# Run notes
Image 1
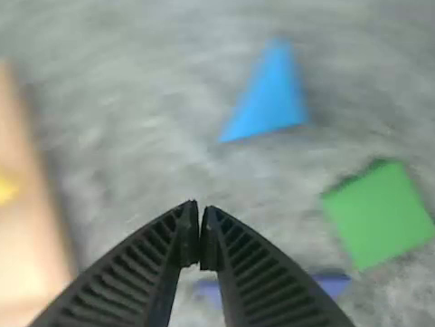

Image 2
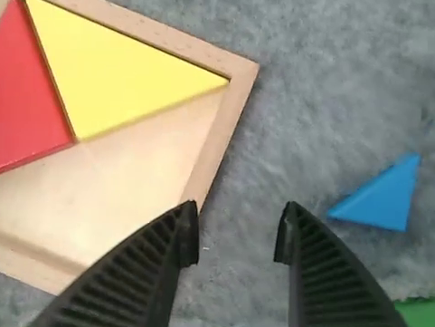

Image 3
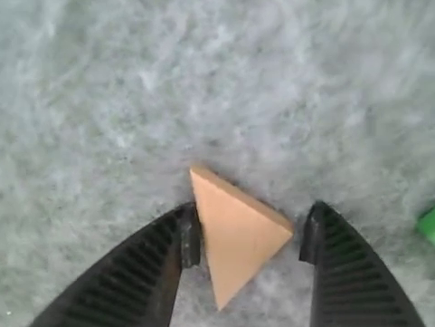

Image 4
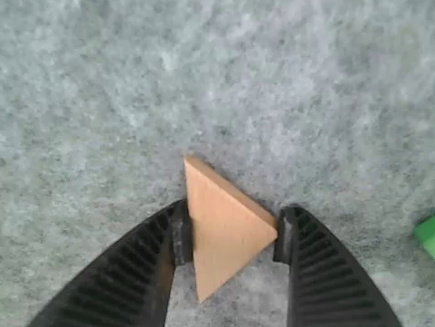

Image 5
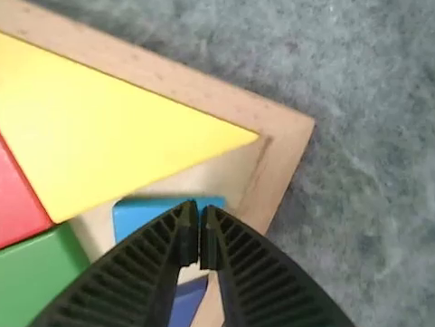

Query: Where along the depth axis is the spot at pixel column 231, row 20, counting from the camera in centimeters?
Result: 12.2
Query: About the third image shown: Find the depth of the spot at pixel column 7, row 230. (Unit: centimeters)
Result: 12.4
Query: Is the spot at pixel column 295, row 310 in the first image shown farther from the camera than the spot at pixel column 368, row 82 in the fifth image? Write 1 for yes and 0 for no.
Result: 0
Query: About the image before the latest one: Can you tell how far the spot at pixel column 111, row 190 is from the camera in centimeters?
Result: 12.1
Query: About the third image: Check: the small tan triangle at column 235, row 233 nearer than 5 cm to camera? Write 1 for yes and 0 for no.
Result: 0
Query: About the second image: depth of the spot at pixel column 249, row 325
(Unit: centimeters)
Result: 18.0
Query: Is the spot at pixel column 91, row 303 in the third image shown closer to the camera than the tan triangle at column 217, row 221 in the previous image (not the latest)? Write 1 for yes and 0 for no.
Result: 1
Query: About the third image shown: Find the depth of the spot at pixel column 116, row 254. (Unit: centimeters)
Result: 9.9
